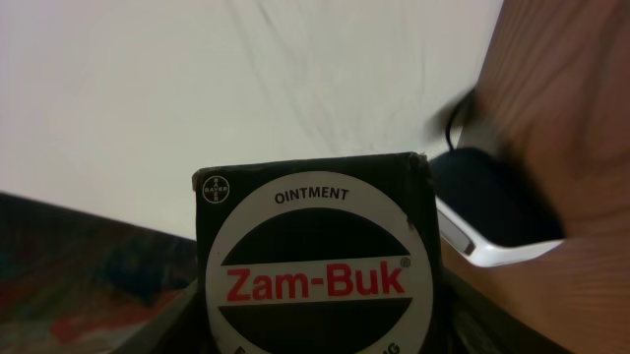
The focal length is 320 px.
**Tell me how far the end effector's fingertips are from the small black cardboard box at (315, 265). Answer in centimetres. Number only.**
2.3

